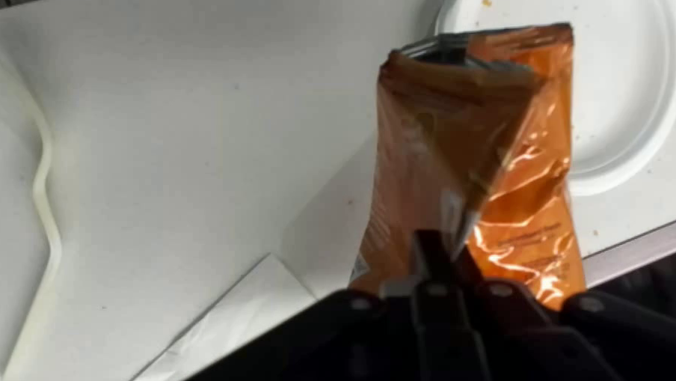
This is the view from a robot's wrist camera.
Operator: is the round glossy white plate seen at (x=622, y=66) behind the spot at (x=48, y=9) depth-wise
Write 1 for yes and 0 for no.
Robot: 1
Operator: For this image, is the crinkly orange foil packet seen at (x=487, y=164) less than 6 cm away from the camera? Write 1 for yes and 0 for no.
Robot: 0
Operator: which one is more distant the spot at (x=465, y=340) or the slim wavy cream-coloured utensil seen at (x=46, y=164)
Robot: The slim wavy cream-coloured utensil seen at (x=46, y=164), it's more distant.
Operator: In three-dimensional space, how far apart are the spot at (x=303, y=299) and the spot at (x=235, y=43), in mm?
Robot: ~127 mm
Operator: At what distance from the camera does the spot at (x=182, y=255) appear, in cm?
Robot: Around 25.7 cm.
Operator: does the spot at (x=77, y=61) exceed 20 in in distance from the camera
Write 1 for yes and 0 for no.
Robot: 0
